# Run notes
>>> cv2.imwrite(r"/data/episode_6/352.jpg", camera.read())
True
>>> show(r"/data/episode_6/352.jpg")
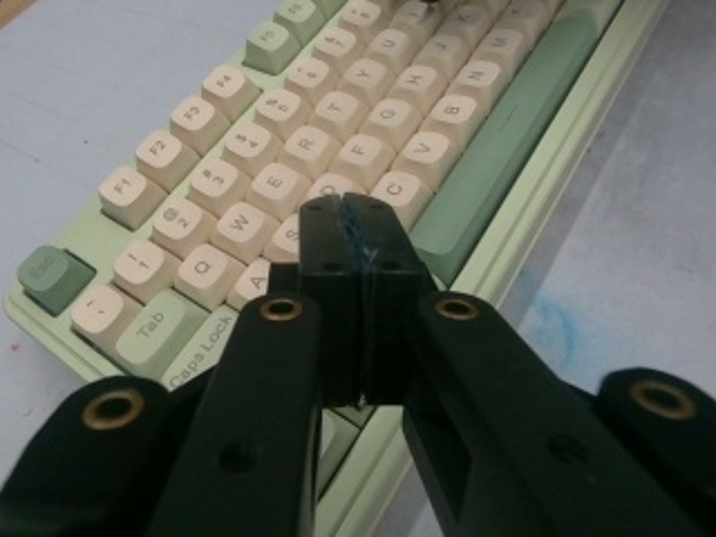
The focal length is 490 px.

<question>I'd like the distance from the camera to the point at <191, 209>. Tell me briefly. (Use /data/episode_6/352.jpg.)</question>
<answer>15.6 cm, roughly.</answer>
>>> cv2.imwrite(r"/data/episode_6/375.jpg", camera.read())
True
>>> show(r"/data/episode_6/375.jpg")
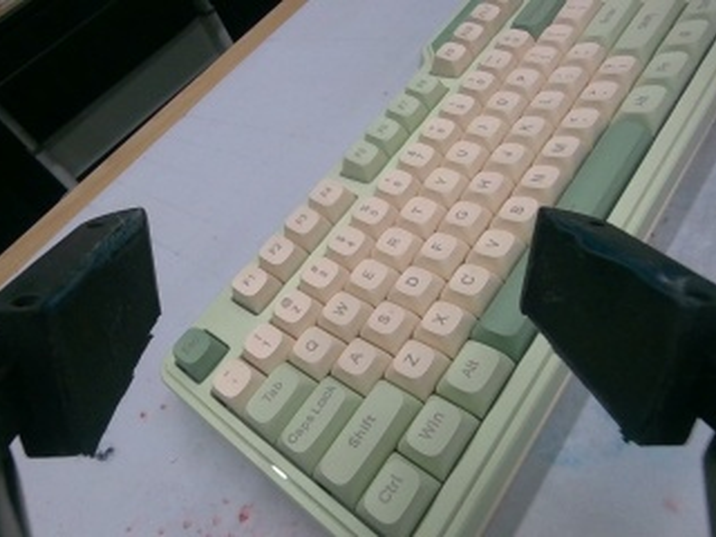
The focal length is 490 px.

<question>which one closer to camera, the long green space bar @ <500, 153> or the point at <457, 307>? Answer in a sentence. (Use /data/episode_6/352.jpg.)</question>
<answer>It's the point at <457, 307>.</answer>
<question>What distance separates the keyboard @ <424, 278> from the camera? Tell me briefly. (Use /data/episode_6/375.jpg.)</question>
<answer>Roughly 19.2 cm.</answer>
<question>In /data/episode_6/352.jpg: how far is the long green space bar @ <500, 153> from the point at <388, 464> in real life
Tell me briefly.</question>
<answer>Around 9.9 cm.</answer>
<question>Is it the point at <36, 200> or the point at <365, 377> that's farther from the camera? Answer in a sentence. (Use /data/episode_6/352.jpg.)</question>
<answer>The point at <36, 200> lies farther out.</answer>
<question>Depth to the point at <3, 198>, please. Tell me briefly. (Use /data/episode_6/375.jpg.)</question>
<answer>Depth: 142.5 cm.</answer>
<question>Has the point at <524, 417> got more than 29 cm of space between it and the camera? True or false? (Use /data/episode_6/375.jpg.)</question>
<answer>false</answer>
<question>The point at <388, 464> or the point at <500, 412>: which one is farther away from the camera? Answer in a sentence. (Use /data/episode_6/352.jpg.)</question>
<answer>I think the point at <388, 464>.</answer>
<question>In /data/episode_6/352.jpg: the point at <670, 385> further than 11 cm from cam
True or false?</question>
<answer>false</answer>
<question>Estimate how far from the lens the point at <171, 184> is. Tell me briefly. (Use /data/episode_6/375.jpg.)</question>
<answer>About 37.1 cm.</answer>
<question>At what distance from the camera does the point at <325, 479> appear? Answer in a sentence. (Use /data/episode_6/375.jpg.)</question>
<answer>The depth is 15.7 cm.</answer>
